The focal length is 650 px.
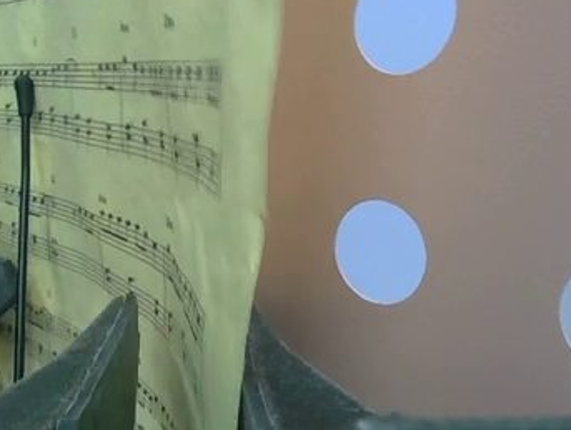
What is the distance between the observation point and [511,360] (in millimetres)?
132

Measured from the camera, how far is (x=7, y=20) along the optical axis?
0.186 metres

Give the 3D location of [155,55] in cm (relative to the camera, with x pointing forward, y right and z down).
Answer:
(12.8, -2.6, -3.2)

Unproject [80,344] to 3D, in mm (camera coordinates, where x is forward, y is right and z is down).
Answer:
(108, -35, 22)

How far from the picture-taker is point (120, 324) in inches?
4.76

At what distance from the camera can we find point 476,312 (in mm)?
136

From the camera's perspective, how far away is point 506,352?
0.435 ft

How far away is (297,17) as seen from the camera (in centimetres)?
16.0

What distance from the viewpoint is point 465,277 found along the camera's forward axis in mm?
137

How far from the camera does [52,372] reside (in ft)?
0.313

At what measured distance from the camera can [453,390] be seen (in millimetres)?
140
